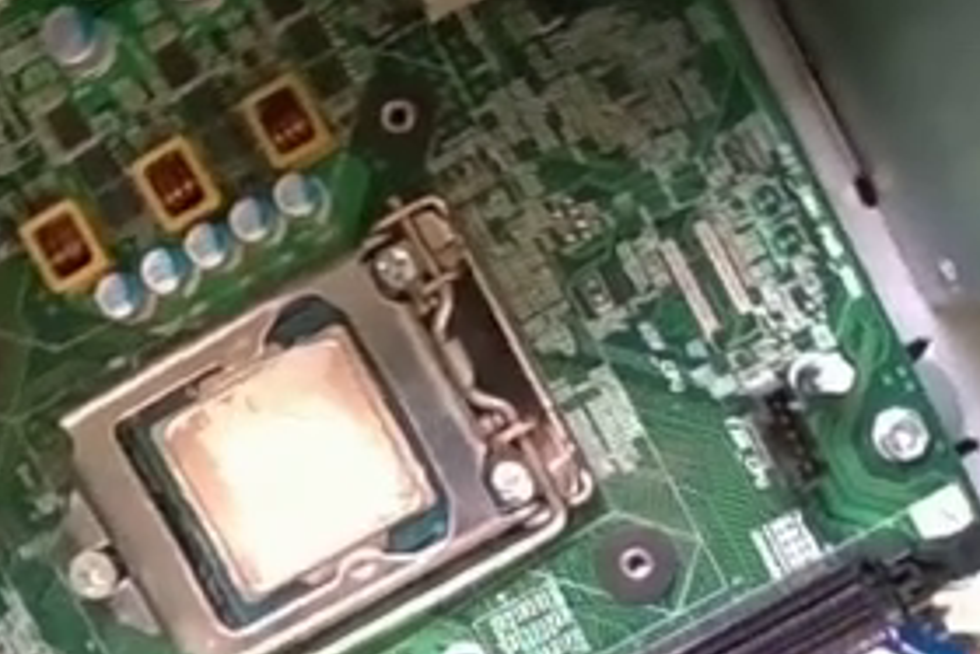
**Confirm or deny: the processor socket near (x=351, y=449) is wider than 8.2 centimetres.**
nope

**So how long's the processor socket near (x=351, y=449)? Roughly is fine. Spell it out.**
seven centimetres

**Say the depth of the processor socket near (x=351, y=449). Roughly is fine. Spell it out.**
twenty centimetres

